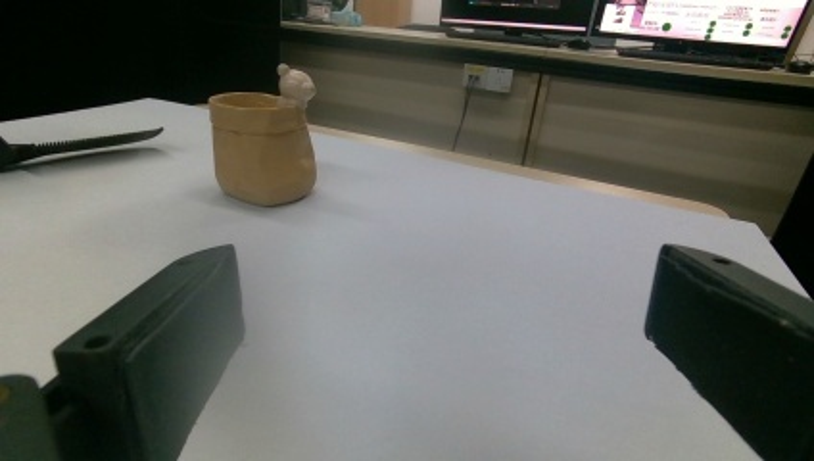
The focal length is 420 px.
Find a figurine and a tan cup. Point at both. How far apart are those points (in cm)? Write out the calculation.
Figurine: pixel (298, 91), depth ≈ 32.5 cm
Tan cup: pixel (262, 139), depth ≈ 31.6 cm
Gap in the image plane ≈ 4.7 cm
Depth gap = 32.5 - 31.6 = 0.9 cm
Distance = sqrt(gap in the image plane^2 + depth gap^2) = sqrt(4.7^2 + 0.9^2) = 4.8 cm
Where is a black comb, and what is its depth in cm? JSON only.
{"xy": [23, 148], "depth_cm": 37.0}
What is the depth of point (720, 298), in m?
0.071
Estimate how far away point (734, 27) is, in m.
1.376
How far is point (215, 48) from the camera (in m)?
1.150
